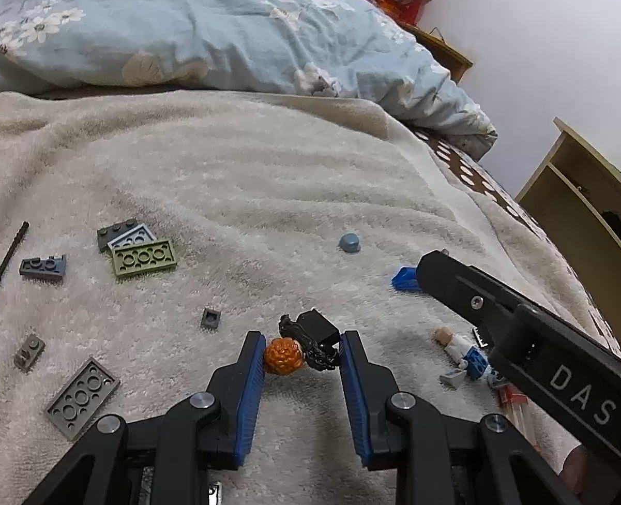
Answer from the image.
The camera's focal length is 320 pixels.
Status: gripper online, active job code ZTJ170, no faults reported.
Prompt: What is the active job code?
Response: ZTJ170

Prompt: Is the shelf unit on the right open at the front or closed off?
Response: Open at the front

Prompt: For this image, determine the depth of the point at (461,355). Measure in centimeters.
Response: 16.3 centimetres

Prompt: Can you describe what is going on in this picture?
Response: A black gripper with blue pads is over a bed covered with a fuzzy beige blanket, with small black and orange toy pieces between its jaws. Small building-brick pieces in grey, green and blue are scattered around it. A floral duvet lies at the back, and there is a shelf unit off to the right.

